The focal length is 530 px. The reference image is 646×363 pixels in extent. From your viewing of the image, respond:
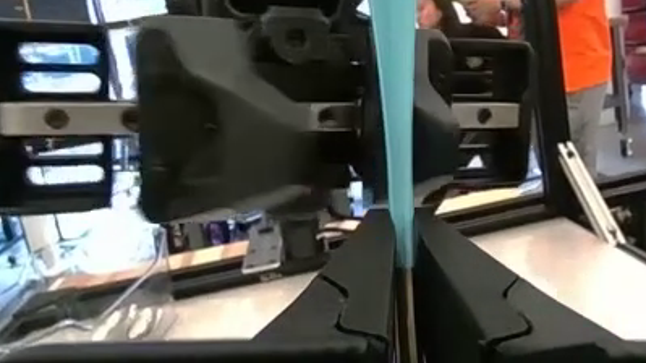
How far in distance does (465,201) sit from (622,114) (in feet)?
10.964

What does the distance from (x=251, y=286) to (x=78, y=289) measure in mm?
243

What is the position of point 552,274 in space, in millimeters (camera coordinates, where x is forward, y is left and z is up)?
(564, -251, -102)

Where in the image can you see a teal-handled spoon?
(387,41)

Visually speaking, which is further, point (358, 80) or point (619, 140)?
point (619, 140)

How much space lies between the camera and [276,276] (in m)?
0.695

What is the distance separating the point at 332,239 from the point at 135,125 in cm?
56.8

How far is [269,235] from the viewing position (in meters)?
0.802

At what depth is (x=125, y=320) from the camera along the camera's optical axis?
0.609 metres

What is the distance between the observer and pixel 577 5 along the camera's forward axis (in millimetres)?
1732

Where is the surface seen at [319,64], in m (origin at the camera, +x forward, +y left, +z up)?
(0.171, 0.001, 0.039)

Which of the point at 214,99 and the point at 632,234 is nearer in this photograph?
the point at 214,99

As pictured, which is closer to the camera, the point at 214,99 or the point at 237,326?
the point at 214,99

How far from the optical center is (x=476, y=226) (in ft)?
2.294

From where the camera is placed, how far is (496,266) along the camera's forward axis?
0.077 meters

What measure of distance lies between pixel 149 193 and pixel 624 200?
2.417ft

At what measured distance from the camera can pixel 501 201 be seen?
76.1 centimetres

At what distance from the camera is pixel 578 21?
175.0 cm
